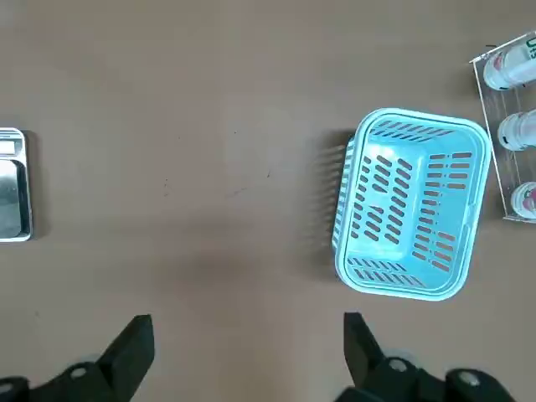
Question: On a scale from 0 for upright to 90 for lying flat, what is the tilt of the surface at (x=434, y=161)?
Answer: 5 degrees.

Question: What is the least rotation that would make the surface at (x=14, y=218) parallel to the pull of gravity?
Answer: 87 degrees.

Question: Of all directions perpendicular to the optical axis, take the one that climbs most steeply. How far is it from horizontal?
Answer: 4 degrees.

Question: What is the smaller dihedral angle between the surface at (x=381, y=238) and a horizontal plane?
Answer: 1 degree.

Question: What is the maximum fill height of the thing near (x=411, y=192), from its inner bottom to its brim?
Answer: 151 millimeters.

